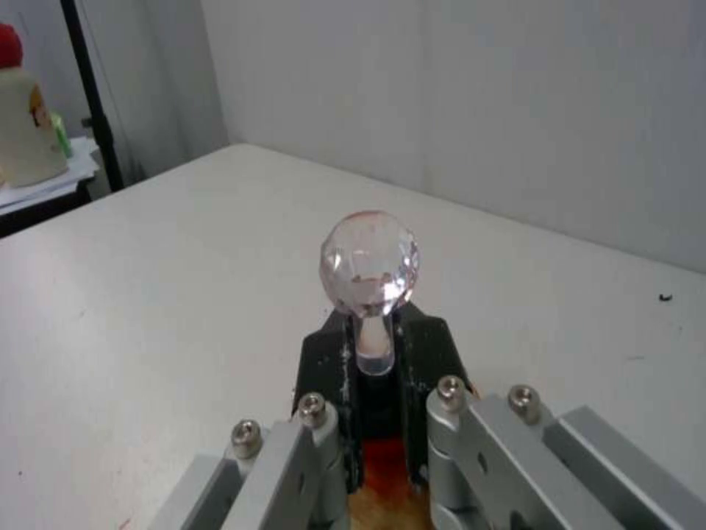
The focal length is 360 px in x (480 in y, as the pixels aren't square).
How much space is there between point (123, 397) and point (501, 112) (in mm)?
281

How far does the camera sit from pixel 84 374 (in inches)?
8.34

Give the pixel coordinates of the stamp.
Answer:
(371, 273)

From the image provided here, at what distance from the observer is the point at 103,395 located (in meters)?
0.198

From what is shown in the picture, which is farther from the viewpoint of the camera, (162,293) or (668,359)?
(162,293)

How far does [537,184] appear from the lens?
0.257m

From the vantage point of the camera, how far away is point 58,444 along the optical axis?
0.178 m

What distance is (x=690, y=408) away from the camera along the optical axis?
0.152 m

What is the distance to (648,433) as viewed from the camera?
0.480 feet

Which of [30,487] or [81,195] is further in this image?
[81,195]

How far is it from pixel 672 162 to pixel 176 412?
0.984 ft

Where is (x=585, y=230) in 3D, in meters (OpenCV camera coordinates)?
(0.161, -0.020, 0.246)

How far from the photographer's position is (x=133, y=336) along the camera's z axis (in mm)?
230

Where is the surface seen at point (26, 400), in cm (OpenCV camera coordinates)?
(-18.8, 5.7, 20.3)

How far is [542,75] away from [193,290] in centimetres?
26.8

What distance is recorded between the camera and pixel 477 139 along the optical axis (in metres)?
0.277

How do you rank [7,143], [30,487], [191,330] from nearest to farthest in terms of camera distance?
[30,487], [191,330], [7,143]

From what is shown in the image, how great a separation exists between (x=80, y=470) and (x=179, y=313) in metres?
0.090
